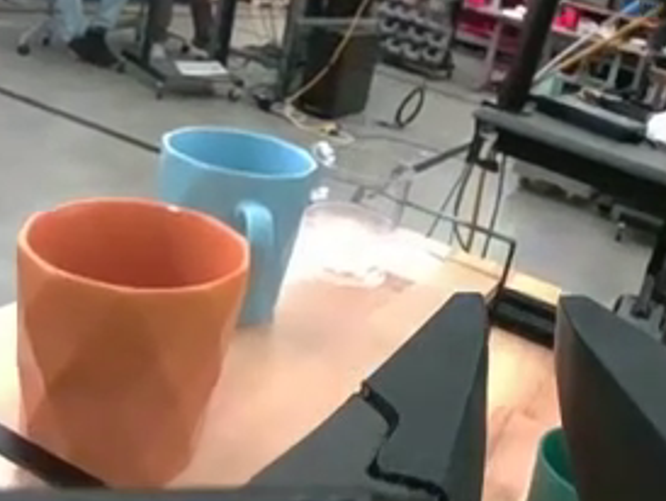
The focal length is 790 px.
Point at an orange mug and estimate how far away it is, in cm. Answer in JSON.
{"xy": [134, 266], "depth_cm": 33.7}
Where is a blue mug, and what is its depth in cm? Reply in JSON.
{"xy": [254, 178], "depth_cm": 41.6}
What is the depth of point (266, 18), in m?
4.788
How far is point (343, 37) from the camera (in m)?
4.444
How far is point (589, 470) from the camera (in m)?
0.088
